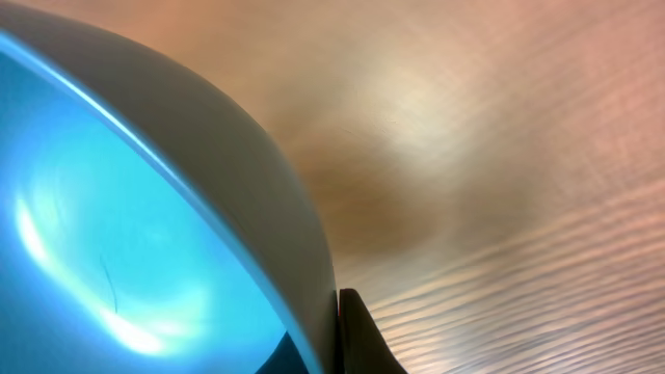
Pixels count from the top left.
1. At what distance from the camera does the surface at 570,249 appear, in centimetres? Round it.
22 centimetres or so.
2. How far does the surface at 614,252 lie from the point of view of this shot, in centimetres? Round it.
Close to 21 centimetres.
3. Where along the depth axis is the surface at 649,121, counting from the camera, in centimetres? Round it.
The surface at 649,121 sits about 20 centimetres away.
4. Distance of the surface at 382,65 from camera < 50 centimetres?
Yes.
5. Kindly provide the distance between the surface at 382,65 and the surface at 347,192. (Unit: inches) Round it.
Somewhere around 4 inches.
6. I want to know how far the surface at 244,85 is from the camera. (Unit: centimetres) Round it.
Looks like 27 centimetres.
